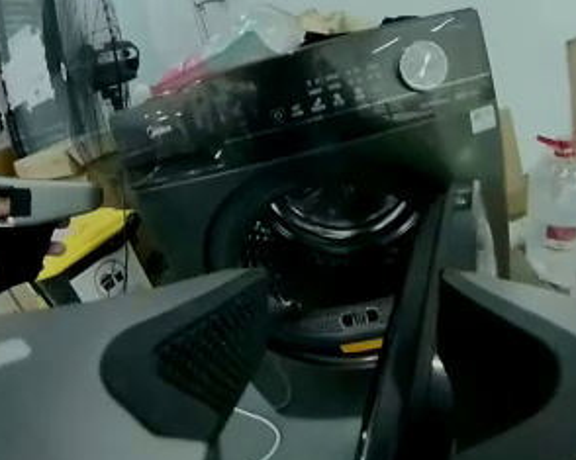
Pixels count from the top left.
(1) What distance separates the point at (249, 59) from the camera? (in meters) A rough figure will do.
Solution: 0.35
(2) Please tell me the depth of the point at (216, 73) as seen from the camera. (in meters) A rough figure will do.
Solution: 0.36
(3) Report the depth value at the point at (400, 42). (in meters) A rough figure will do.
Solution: 0.29
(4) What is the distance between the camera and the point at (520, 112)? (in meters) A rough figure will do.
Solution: 0.90
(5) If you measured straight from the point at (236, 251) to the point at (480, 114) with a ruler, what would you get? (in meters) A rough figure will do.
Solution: 0.44
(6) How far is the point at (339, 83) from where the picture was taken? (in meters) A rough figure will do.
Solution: 0.33
